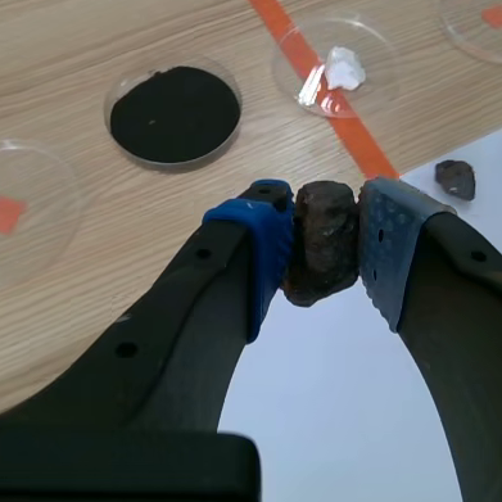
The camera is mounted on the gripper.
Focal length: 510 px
### I'd like to know the width of the dark mineral. Measure in mm.
17

### What's the biggest dimension of the dark mineral (mm)?
32

### How far off is the worktop from whoever took this picture (mm)?
358

